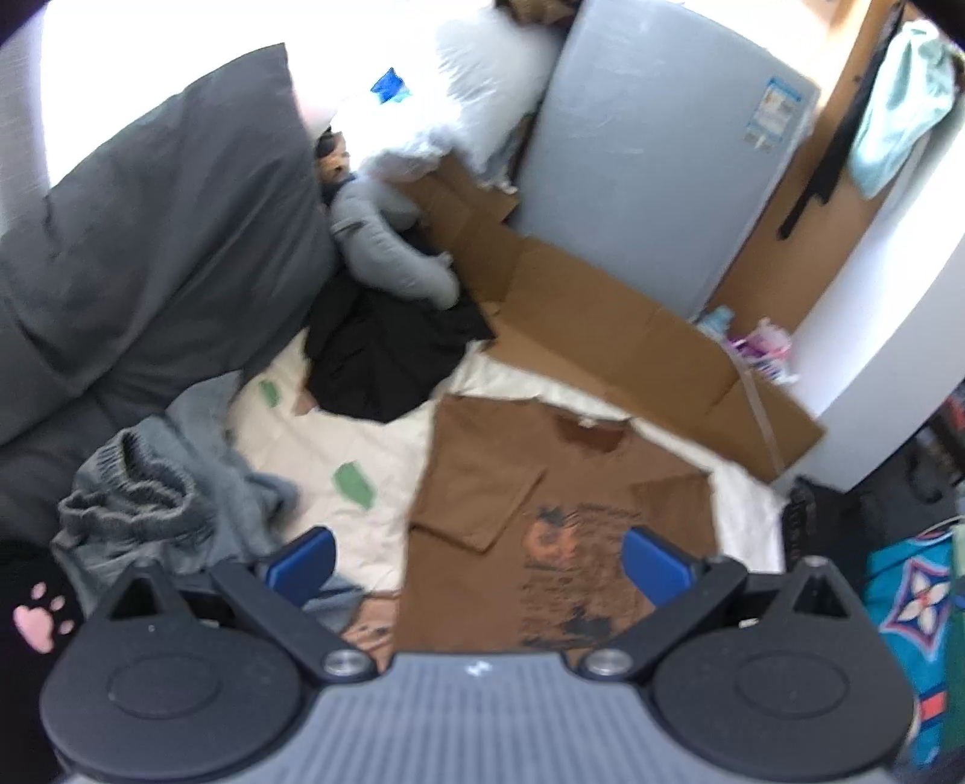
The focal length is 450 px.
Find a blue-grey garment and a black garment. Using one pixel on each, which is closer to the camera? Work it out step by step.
Blue-grey garment: pixel (166, 491), depth ≈ 36.2 cm
Black garment: pixel (380, 352), depth ≈ 65.5 cm
Compare the depths: 36.2 < 65.5
Answer: blue-grey garment
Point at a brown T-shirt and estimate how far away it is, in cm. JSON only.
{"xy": [531, 496], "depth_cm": 64.3}
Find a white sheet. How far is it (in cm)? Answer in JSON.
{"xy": [306, 447], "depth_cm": 58.6}
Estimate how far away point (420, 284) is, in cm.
67.1
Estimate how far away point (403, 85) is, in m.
0.71
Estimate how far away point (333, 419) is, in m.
0.62
